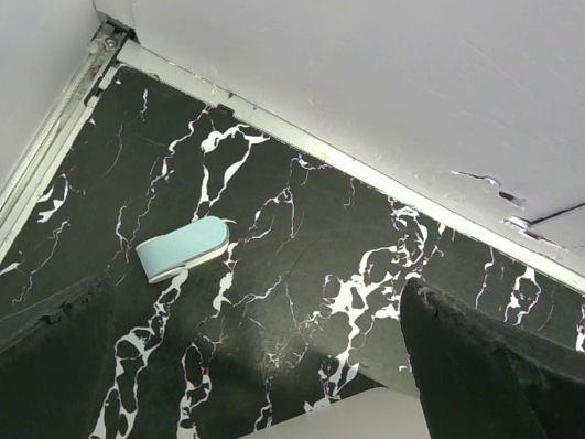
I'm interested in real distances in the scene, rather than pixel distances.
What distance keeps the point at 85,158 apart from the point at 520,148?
30.7 centimetres

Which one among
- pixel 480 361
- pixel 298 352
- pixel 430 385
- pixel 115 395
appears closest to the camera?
pixel 480 361

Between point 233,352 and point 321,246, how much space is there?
0.342ft

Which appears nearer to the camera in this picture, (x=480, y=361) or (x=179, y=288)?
(x=480, y=361)

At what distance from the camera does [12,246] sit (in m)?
0.327

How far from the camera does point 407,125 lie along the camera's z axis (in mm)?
346

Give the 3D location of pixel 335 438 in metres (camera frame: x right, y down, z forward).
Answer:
(0.031, 0.158, 0.341)

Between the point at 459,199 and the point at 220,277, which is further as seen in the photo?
the point at 459,199

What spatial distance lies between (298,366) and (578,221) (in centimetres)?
23.8

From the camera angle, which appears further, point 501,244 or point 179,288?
point 501,244

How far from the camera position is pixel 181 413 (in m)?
0.326

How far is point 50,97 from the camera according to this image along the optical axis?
0.382 metres

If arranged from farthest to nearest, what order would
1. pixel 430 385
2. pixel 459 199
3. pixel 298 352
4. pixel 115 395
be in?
pixel 459 199 > pixel 298 352 > pixel 115 395 > pixel 430 385

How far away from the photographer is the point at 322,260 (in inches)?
14.60

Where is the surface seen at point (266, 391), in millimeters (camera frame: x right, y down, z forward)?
(-19, 124, 341)

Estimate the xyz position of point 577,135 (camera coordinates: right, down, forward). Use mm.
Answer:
(168, -50, 290)

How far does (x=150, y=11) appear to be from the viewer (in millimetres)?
350

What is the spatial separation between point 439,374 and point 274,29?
0.829 ft

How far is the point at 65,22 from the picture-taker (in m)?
0.355

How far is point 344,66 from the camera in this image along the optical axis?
1.038 feet

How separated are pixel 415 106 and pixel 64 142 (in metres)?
0.262

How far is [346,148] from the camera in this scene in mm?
400

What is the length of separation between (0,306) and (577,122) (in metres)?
0.386
